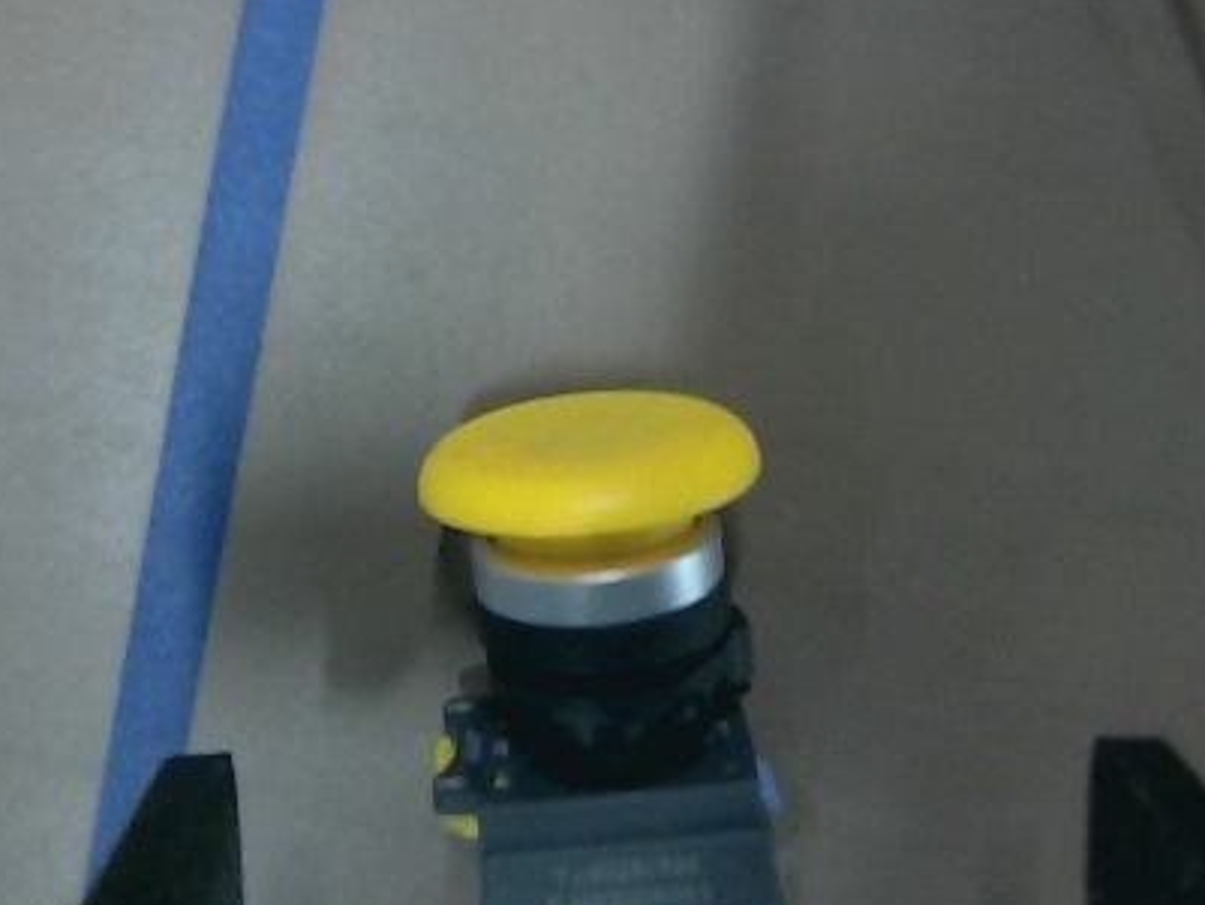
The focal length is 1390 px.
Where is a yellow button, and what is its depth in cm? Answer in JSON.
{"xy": [617, 467], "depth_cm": 14.7}
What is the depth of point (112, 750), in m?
0.183
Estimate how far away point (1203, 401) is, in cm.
18.1
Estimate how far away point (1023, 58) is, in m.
0.177
